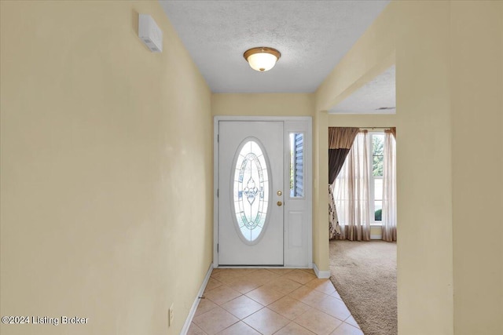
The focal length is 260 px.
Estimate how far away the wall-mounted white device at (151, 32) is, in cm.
135.4
